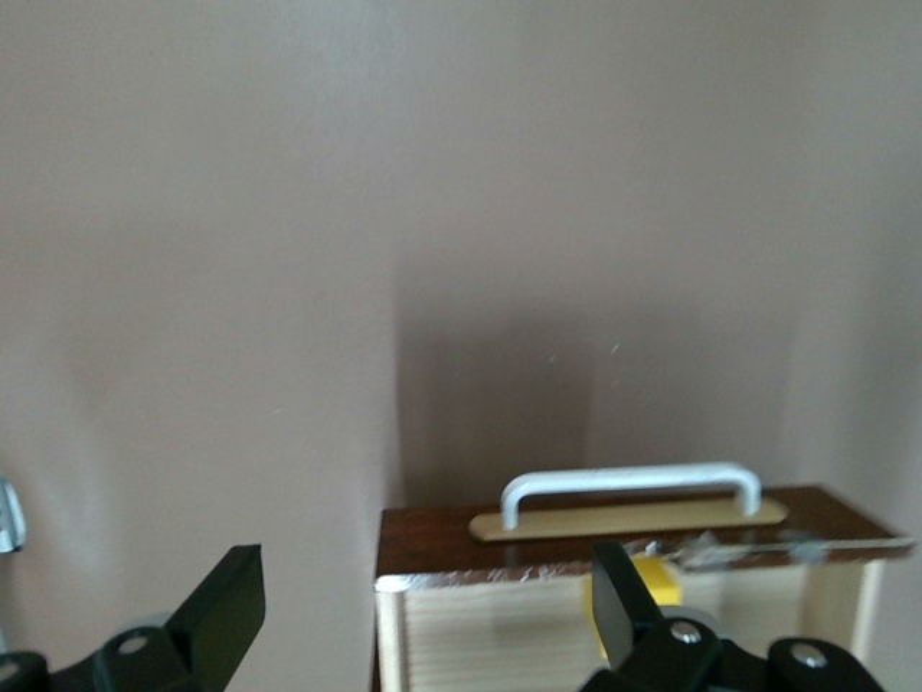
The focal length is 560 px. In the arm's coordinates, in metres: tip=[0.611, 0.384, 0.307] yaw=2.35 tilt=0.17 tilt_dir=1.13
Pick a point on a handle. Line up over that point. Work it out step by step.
Handle: at (718, 472)
Where the gripper would land: (424, 317)
Offset right in the image: about 0.183 m
Offset up in the image: about -0.070 m
Image right, in the arm's axes = (cos(yaw), sin(yaw)) = (cos(2.35), sin(2.35)) = (-0.703, 0.711)
Image up, in the arm's axes = (-sin(yaw), cos(yaw)) = (-0.711, -0.703)
Move = offset right * image right + offset up * image up = 0.183 * (-0.703, 0.711) + (-0.070) * (-0.711, -0.703) = (-0.079, 0.179) m
New position = tip + move = (0.611, 0.384) + (-0.079, 0.179) = (0.532, 0.563) m
Length of the move = sqrt((-0.079)^2 + 0.179^2) = 0.196 m
Lined up already (within 0.02 m)? 0.196 >= 0.02, so no
